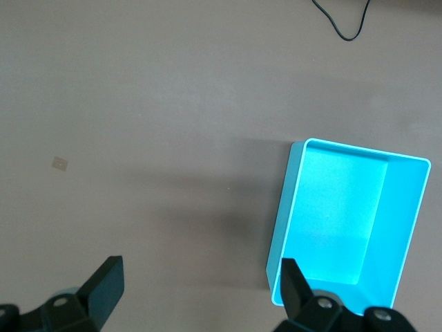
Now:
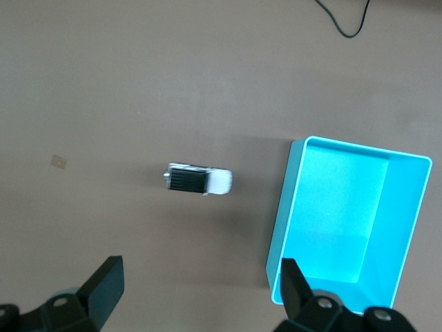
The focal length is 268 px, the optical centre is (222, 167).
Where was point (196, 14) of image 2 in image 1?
[197, 18]
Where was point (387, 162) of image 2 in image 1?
[386, 164]
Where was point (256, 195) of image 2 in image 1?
[256, 197]
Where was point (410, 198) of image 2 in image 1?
[409, 200]
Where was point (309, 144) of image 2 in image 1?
[308, 146]
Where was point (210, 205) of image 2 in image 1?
[211, 207]
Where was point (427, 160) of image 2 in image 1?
[426, 162]
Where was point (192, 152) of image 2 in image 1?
[192, 154]
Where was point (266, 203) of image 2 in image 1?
[266, 205]
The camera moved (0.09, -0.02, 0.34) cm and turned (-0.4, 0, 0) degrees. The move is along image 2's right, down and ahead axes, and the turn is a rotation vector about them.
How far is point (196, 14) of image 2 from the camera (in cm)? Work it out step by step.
In image 1: (197, 18)
Lens distortion: small
Without the rotation = (197, 18) rotated by (0.4, 0, 0) degrees = (197, 16)
Shift in y = 16 - 14 = 2 px, too small to triangulate
Depth ≈ 51.6 cm
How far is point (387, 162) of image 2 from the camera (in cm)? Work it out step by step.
In image 1: (386, 164)
Lens distortion: small
Without the rotation = (386, 164) rotated by (0.4, 0, 0) degrees = (386, 162)
Shift in x = 386 - 387 = -1 px, too small to triangulate
Depth ≈ 57.5 cm
